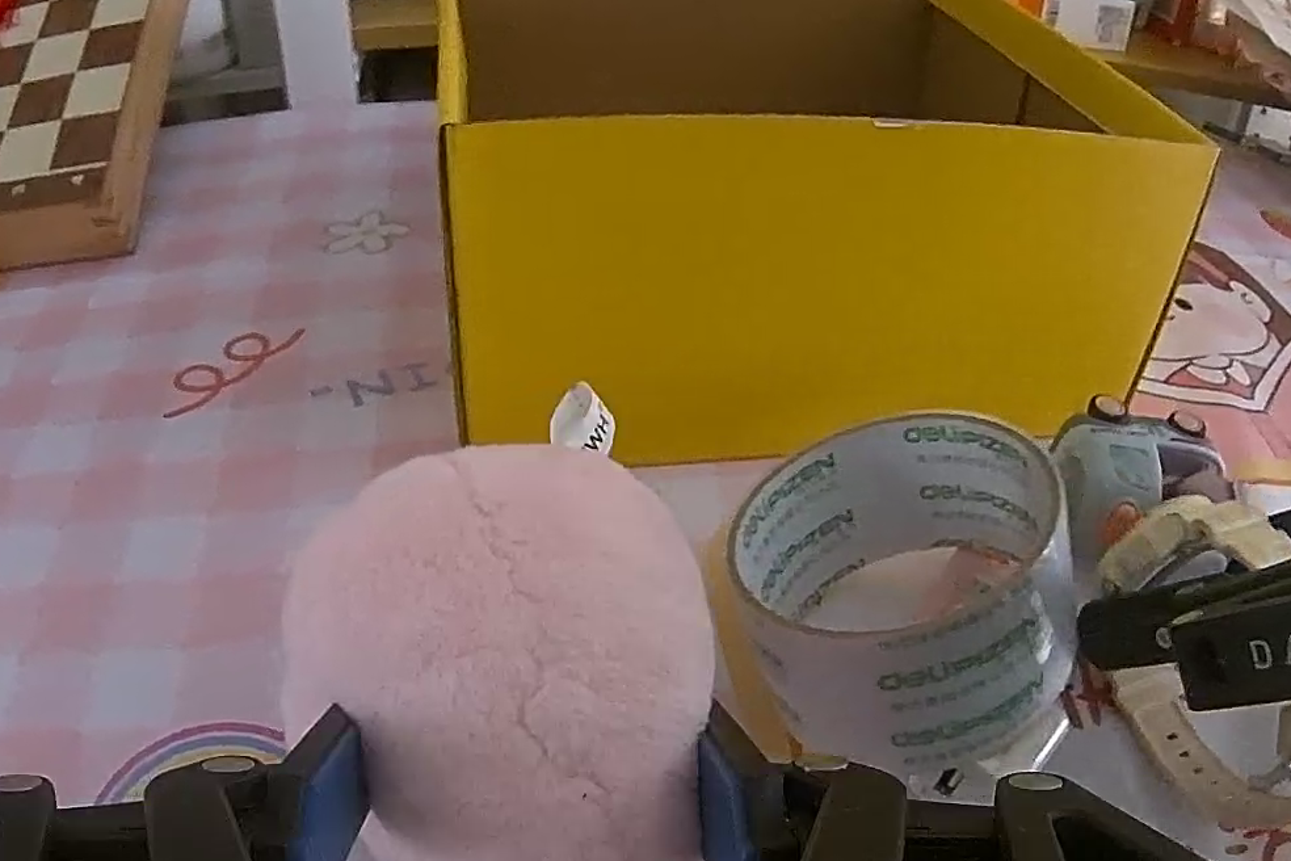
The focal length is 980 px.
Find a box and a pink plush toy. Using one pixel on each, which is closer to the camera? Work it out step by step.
Box: at (791, 257), depth ≈ 25.6 cm
Pink plush toy: at (504, 652), depth ≈ 13.0 cm
Comparison: 13.0 < 25.6
Closer: pink plush toy
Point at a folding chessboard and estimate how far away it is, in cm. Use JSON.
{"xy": [41, 66], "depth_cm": 40.7}
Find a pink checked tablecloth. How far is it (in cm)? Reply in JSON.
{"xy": [28, 469], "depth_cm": 31.5}
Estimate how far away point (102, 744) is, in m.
0.236
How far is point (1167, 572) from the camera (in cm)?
20.4
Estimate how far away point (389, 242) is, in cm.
41.6
